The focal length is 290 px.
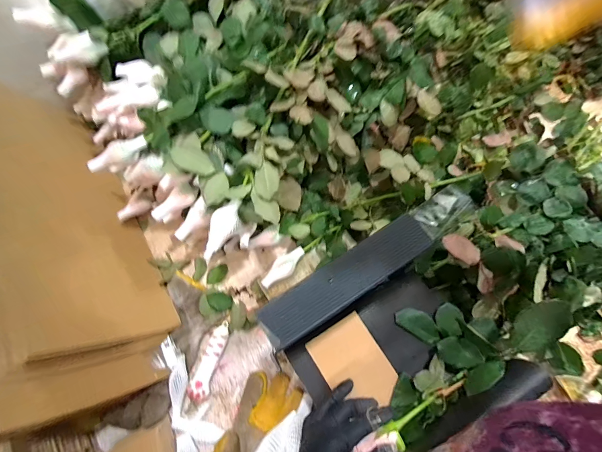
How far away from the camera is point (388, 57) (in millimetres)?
548

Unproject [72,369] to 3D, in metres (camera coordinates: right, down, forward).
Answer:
(-0.291, 0.182, 0.371)

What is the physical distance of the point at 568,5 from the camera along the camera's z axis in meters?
0.122

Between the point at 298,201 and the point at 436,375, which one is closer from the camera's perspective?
the point at 436,375

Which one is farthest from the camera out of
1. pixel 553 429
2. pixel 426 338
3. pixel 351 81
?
pixel 351 81

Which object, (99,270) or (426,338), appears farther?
(99,270)

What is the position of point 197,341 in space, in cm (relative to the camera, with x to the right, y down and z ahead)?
(-17.3, 19.4, 48.8)

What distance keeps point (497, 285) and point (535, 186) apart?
0.560 ft

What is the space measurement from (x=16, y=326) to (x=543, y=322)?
0.582 m

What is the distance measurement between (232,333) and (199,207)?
22.0 cm

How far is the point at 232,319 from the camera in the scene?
508 millimetres

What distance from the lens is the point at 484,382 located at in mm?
308

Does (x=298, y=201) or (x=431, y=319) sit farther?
(x=298, y=201)

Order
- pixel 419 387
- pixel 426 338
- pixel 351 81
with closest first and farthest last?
pixel 419 387 < pixel 426 338 < pixel 351 81

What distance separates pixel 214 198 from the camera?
0.413m

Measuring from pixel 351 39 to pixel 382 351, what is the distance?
474 mm

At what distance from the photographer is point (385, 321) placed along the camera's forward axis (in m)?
0.393

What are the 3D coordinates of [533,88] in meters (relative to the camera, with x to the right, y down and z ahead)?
(0.538, -0.319, 0.681)

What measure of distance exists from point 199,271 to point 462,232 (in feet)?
1.463

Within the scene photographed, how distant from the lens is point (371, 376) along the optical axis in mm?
370

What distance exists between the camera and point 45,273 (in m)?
0.406

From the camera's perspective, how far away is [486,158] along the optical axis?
0.615 meters

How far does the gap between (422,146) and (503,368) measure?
16.05 inches
